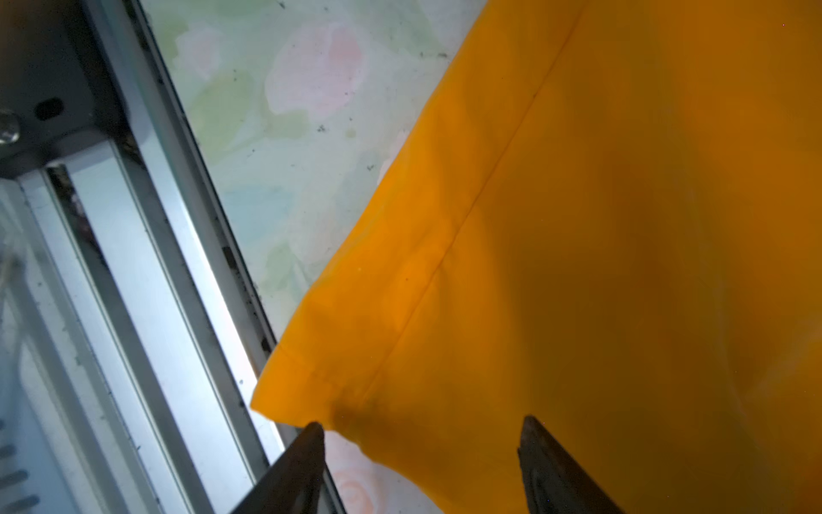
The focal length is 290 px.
The lateral and vertical move bringing the gripper in line with the lower-centre hem at (x=400, y=312) is 0.5 cm left and 1.9 cm up.
Along the tool axis, the lower-centre hem at (x=400, y=312) sits beyond the tool tip by 3.6 cm.
